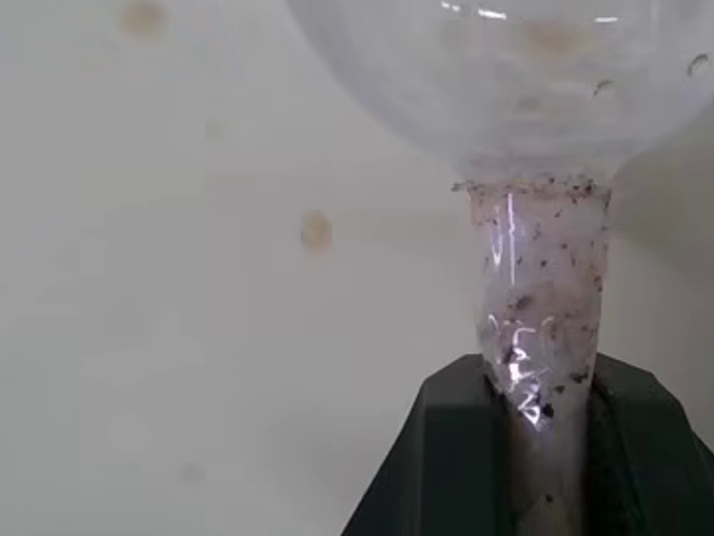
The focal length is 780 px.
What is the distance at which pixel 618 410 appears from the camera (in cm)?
7.6

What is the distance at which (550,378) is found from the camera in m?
0.076

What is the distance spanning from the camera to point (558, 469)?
0.075 metres

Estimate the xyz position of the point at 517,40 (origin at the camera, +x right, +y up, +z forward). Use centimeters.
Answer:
(2.2, 3.1, 10.5)

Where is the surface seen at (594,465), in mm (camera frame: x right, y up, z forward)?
(24, -20, 75)

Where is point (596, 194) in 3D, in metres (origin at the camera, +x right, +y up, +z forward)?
(0.024, 0.007, 0.076)

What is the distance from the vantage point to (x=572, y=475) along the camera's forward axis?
76 millimetres

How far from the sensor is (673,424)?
73mm

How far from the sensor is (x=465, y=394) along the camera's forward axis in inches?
3.18

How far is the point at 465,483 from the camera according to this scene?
0.221 feet

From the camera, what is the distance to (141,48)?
0.543 feet

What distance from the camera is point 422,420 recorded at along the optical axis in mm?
78
